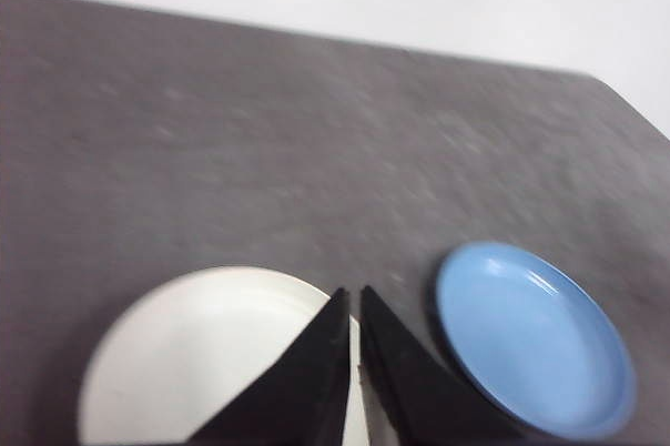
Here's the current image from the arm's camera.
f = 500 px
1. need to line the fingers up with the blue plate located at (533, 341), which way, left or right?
Right
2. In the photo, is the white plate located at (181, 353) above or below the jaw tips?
Below
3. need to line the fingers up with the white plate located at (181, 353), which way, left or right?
Left
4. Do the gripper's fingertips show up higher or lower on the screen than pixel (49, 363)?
Higher
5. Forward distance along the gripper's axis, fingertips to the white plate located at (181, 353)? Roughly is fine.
19 cm
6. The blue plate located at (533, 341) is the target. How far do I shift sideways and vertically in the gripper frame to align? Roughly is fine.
Right 17 cm, down 25 cm
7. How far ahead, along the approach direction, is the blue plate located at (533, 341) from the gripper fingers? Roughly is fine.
30 cm
